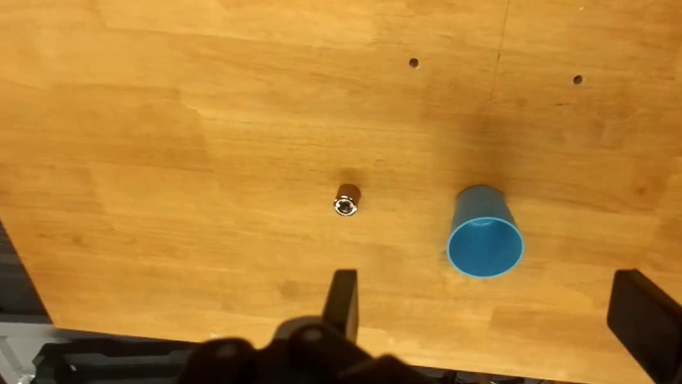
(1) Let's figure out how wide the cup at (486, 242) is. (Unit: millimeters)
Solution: around 73 mm
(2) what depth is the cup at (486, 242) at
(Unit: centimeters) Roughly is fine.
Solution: around 52 cm
